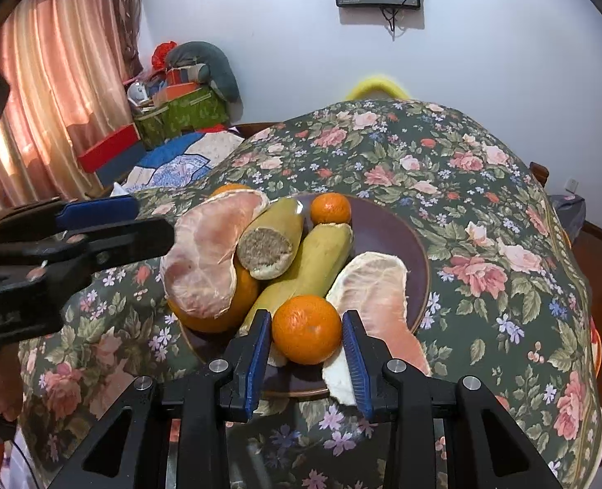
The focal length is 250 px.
Operator: Is the spot at pixel (285, 449) nearer to the camera than the spot at pixel (208, 387), or the other way round?
[A] the spot at pixel (208, 387)
[B] the spot at pixel (285, 449)
Robot: [A] the spot at pixel (208, 387)
Operator: How far apart are the spot at pixel (312, 213) and the spot at pixel (330, 161) in real space, point to point?
[A] 222 mm
[B] 357 mm
Robot: [A] 222 mm
Operator: From where this photo was taken, how far away is the spot at pixel (276, 164)?
[A] 906 mm
[B] 197 mm
[C] 422 mm
Robot: [C] 422 mm
Operator: Checking: how far is the spot at pixel (400, 140) from the spot at pixel (208, 387)?
[A] 449 mm
[B] 264 mm
Robot: [A] 449 mm
Operator: How far apart, point to point, are the spot at pixel (351, 93) and the spot at pixel (285, 449)?
[A] 479 mm
[B] 1422 mm
[C] 826 mm
Robot: [B] 1422 mm
Operator: Estimate depth: the spot at pixel (312, 213).
[A] 50 mm
[B] 134 mm
[C] 218 mm
[D] 82 mm
Robot: [C] 218 mm
